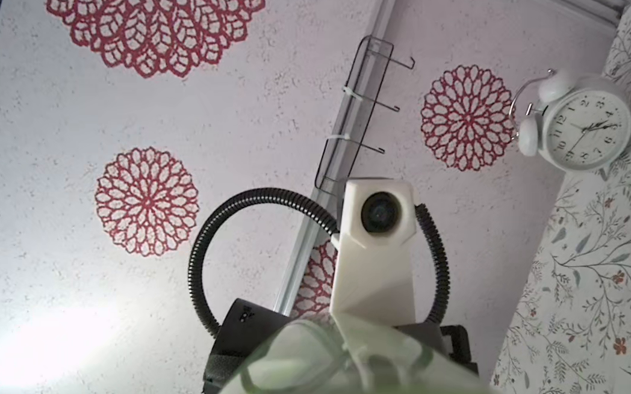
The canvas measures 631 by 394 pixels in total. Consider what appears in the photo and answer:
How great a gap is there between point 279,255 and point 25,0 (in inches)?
21.77

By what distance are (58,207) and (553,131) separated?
2.527 ft

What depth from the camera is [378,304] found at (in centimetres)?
21.6

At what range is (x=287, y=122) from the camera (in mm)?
708

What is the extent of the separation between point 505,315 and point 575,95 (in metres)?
0.384

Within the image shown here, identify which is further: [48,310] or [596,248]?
[48,310]

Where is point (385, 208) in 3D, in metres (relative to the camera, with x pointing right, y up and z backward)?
(0.036, -0.006, -0.203)

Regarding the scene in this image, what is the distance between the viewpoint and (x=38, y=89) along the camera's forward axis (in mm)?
734

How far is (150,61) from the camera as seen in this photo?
2.374ft

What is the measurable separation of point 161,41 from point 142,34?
31 mm

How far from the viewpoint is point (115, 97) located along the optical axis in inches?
28.59

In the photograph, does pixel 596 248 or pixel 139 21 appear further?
pixel 139 21

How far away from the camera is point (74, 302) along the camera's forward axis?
0.725m

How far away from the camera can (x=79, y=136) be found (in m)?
0.729

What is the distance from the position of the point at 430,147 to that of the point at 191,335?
0.513 meters

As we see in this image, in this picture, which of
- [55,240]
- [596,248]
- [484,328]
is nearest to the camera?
[596,248]

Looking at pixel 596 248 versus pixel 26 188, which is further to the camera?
pixel 26 188

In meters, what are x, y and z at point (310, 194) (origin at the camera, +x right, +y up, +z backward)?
(-0.003, 0.001, -0.699)

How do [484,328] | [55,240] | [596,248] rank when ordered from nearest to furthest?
[596,248]
[484,328]
[55,240]

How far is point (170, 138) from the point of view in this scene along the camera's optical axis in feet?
2.361

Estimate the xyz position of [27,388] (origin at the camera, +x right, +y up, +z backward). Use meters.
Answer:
(-0.483, -0.309, -0.727)

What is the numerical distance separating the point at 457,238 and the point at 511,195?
0.120 m

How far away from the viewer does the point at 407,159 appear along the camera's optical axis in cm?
69.7
